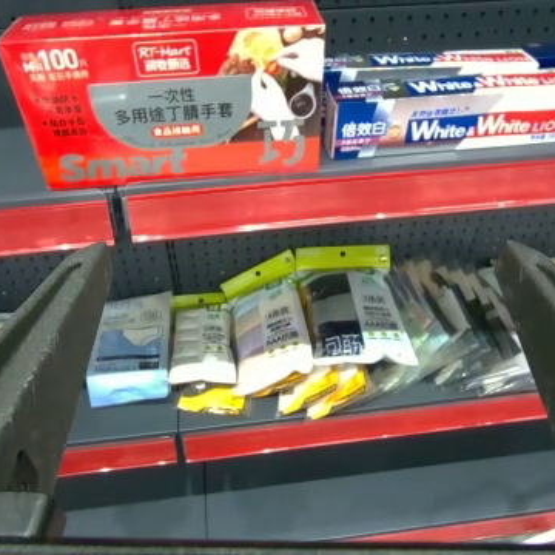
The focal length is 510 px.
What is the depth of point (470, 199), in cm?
44.4
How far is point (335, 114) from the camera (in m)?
0.42
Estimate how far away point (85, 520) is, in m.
0.98
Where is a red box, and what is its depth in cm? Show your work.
Pixel: (168, 93)
Edges: (19, 104), (321, 84)
Size in the image = √((321 - 19)² + (104 - 84)²) = 303 px
True size ≈ 22.6 cm
Distance = focal length · true size / size in the image = 510 · 22.6 / 303 = 38.0 cm
